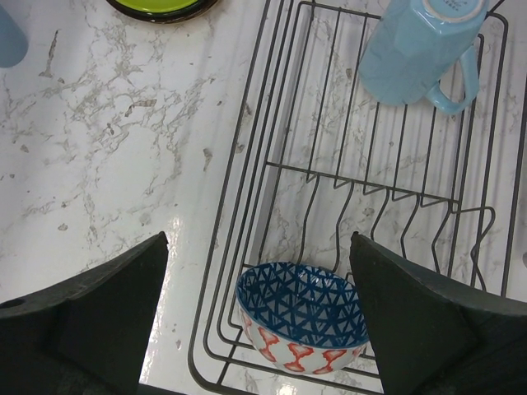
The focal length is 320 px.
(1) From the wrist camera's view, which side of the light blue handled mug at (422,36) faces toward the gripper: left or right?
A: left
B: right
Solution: A
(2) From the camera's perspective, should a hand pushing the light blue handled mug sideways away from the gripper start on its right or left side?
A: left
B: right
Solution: A
